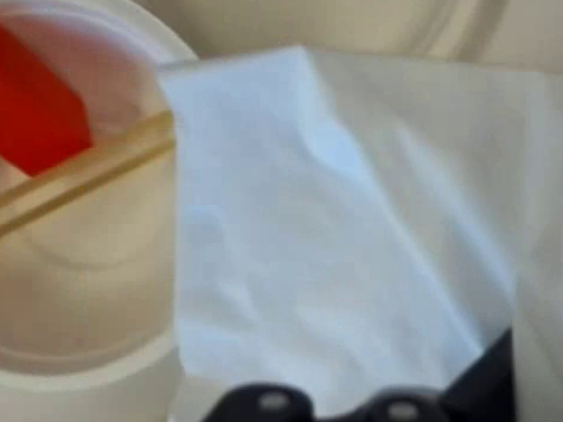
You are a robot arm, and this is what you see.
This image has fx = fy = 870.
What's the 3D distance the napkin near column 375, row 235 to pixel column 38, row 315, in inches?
It's about 9.8 in.

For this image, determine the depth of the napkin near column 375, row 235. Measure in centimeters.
Somewhere near 17.2 cm.

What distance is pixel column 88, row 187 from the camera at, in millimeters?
381 mm, roughly.

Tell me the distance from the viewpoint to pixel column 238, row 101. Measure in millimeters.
Maybe 187 mm.

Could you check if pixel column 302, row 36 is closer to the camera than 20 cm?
no

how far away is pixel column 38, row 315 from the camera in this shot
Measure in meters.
0.387 m.

